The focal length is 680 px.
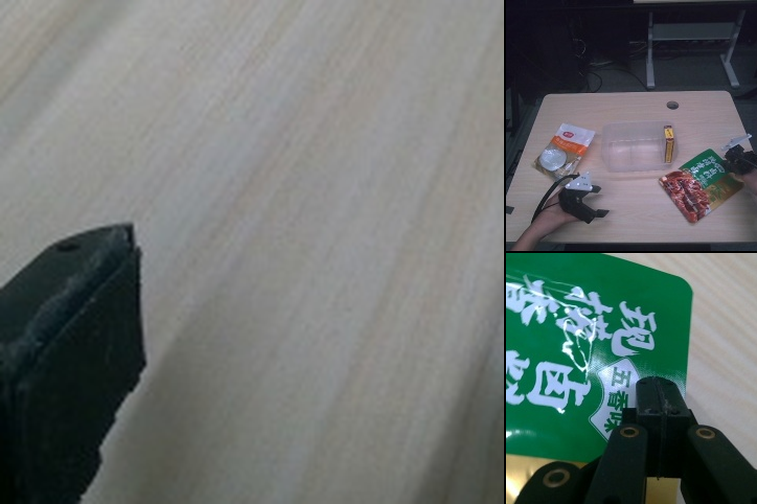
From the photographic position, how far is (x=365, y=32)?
147 millimetres

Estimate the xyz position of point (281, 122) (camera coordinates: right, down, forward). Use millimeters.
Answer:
(6, -26, 137)

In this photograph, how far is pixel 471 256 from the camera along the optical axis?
0.413ft

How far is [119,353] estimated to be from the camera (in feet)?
0.287

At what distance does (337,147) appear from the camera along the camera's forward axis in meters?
0.135

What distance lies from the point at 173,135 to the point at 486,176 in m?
0.064

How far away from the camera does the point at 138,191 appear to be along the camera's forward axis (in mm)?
130

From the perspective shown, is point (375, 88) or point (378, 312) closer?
point (378, 312)

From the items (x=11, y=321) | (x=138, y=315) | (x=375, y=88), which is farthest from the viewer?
(x=375, y=88)

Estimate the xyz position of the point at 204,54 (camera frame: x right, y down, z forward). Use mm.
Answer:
(-10, -42, 144)

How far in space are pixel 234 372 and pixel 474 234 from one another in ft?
0.174

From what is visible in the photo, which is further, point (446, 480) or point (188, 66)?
point (188, 66)

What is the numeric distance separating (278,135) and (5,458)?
0.086 meters

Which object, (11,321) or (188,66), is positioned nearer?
(11,321)

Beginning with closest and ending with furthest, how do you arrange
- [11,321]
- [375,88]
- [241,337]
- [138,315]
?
[11,321]
[138,315]
[241,337]
[375,88]

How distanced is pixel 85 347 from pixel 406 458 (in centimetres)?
6.0

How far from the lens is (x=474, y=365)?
0.117 m

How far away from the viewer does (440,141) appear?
0.136 meters

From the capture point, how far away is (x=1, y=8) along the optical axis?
0.147 m

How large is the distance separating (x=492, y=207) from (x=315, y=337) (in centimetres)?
4.5

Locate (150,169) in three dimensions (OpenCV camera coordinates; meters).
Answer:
(-0.019, -0.016, 0.132)

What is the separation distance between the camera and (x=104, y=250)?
8.6 centimetres
